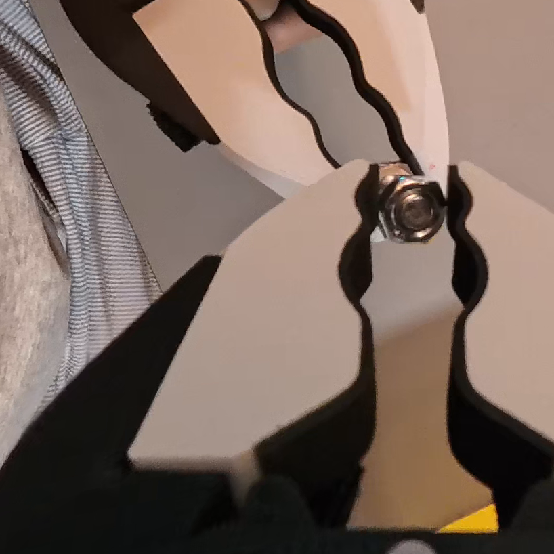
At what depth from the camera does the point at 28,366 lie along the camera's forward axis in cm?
33.5

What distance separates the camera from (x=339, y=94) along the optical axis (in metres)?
0.283

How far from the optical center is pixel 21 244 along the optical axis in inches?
12.40

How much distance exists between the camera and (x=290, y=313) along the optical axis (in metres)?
0.088

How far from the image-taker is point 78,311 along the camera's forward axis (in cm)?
39.0
